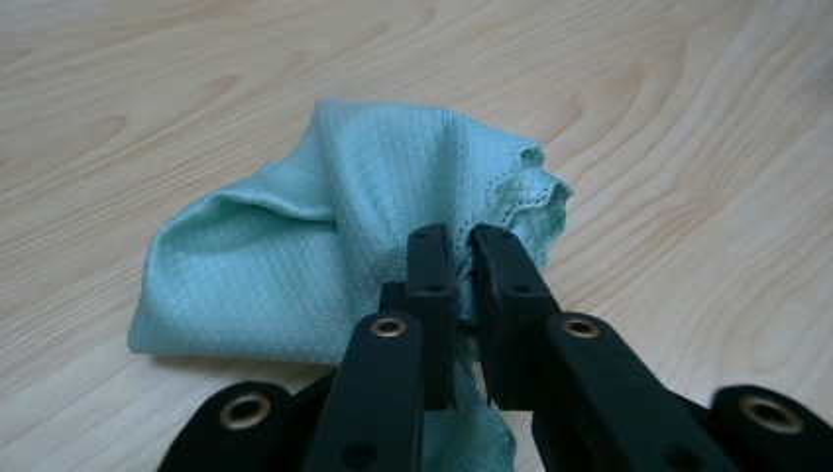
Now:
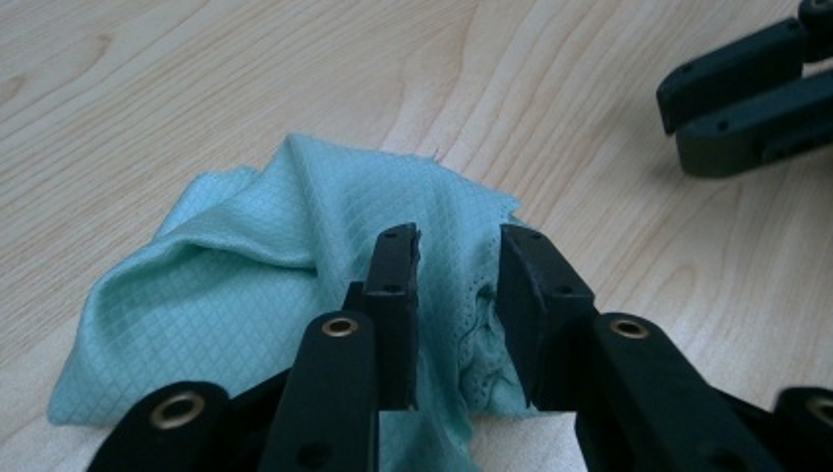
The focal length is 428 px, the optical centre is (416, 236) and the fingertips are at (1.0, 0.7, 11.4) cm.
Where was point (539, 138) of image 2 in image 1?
[743, 129]
